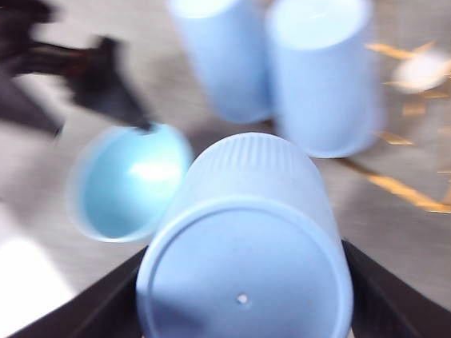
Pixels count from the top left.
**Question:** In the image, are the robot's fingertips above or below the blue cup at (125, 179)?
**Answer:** below

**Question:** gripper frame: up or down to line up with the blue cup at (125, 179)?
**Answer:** down

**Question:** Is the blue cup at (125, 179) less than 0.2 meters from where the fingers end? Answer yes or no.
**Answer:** no

